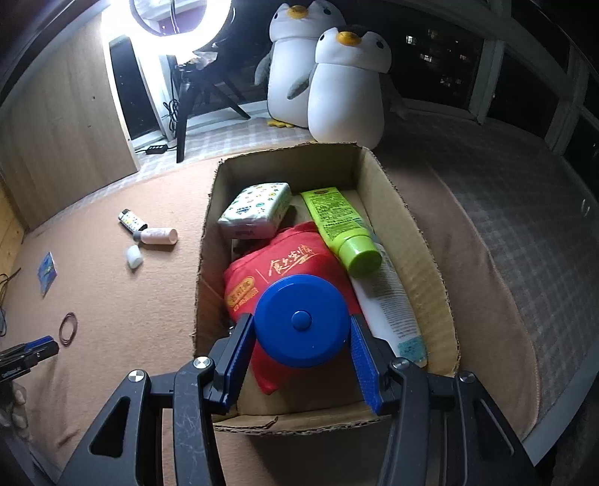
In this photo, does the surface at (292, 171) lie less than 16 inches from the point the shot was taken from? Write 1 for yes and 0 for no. 1
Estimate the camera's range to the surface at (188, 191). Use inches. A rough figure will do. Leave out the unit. 12
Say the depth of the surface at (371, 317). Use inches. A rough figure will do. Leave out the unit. 6
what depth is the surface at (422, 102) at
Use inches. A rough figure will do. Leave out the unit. 19
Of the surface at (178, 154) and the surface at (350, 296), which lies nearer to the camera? surface at (350, 296)
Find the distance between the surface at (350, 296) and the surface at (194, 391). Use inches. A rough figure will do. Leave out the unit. 6
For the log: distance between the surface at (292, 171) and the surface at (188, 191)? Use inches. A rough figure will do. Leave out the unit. 7
